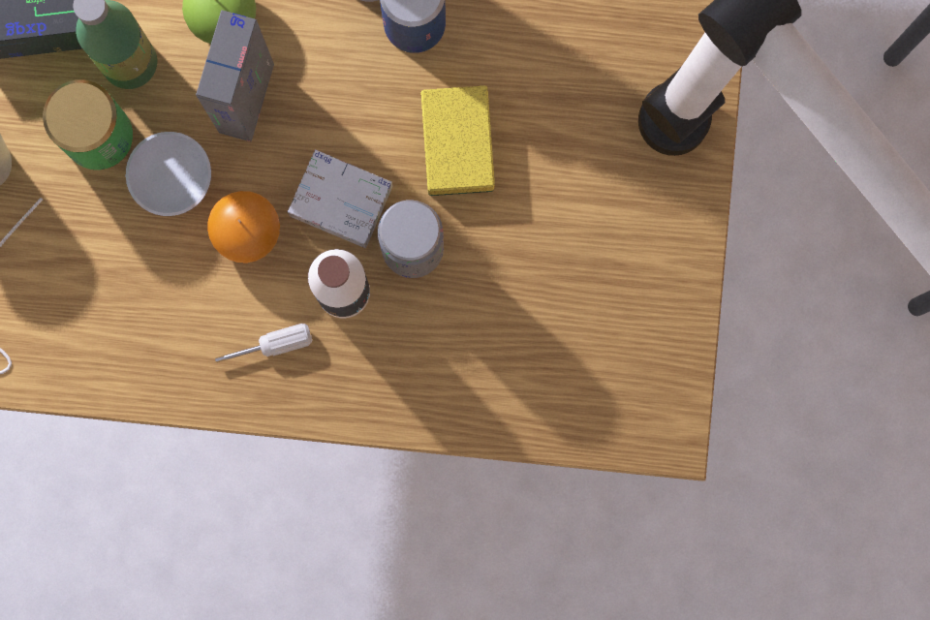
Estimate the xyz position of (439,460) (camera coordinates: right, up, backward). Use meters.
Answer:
(-0.038, -0.223, -2.927)

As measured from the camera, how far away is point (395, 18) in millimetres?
1984

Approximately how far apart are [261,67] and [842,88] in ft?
2.159

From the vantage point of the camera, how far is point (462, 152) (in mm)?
2058

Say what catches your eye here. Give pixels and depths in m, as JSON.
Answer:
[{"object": "bowl", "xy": [168, 173], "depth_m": 2.084}, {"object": "box", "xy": [235, 76], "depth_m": 1.905}]

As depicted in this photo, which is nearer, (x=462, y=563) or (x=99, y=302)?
(x=99, y=302)

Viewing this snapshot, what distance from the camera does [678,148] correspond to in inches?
81.10

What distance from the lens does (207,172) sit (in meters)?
2.069

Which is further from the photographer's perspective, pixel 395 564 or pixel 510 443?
pixel 395 564

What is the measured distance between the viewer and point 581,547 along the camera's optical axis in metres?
2.915

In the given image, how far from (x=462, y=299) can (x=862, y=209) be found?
3.560 feet

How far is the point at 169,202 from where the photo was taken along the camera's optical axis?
2.079 metres

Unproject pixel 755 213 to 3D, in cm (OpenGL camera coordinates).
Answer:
(43.5, 14.4, -296.8)

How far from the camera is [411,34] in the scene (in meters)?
2.017

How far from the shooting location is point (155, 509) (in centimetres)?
291.8

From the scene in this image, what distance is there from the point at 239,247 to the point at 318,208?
0.094 m

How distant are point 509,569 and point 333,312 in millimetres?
986
